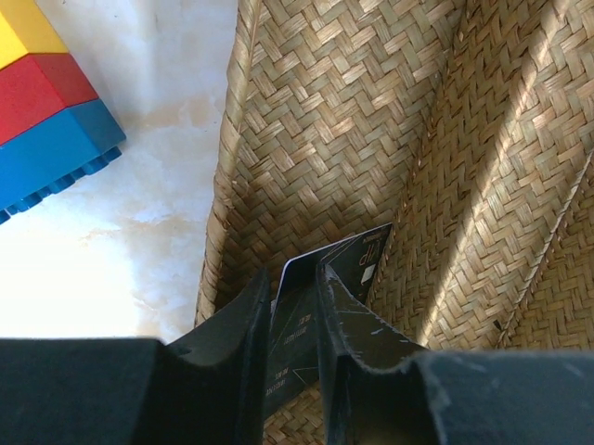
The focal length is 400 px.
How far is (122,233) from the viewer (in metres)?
0.19

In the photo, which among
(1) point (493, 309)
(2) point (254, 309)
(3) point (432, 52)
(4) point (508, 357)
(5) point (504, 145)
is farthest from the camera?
(1) point (493, 309)

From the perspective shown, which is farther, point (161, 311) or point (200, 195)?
point (161, 311)

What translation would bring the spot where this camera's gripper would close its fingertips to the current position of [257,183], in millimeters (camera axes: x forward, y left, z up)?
(35, 18, 37)

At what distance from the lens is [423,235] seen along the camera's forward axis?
0.16 metres

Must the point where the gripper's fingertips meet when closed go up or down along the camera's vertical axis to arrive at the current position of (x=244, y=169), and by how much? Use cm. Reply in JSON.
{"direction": "up", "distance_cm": 4.3}

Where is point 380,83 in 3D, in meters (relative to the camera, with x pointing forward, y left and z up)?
(0.171, -0.036, 0.059)

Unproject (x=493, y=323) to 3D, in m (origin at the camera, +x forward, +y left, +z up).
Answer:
(0.228, -0.112, -0.058)

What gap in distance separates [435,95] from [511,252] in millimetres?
97

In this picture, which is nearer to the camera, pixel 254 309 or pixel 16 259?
pixel 254 309

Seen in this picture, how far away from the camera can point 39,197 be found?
0.16 m

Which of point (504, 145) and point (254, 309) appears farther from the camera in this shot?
point (504, 145)

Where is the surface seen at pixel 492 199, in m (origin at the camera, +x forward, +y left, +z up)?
(0.197, -0.096, 0.011)

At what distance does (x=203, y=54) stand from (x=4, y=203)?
0.312 feet

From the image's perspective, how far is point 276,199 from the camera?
0.19 meters

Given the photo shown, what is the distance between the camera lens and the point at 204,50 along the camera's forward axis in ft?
0.53

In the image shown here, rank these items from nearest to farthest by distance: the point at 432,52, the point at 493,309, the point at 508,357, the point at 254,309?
the point at 508,357, the point at 254,309, the point at 432,52, the point at 493,309

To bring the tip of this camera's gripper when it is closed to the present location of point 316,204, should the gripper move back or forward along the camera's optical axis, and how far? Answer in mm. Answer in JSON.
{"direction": "forward", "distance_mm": 42}

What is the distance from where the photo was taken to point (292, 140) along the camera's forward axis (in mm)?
178

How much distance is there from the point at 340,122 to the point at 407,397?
0.485 ft

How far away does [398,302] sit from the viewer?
175 mm

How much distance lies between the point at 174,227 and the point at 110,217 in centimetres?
2.9

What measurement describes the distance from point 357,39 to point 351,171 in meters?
0.06

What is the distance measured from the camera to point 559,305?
7.64 inches

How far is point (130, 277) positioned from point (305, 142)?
0.358 ft

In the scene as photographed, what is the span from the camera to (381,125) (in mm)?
178

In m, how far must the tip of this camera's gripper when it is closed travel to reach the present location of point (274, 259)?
0.05
